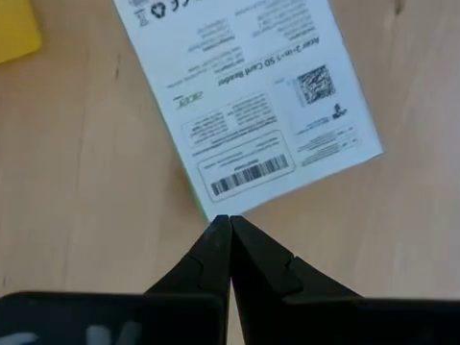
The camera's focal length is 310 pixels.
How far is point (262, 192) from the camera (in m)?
0.14
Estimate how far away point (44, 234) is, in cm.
17.2
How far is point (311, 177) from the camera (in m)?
0.14
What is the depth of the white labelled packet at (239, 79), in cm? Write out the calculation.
Real size ≈ 8.6 cm
Edges: (162, 112), (341, 37)
Apparent size = √((341 − 162)² + (112 − 37)²) = 194 px
Distance = focal length × real size / apparent size = 310 × 8.6 / 194 = 13.7 cm
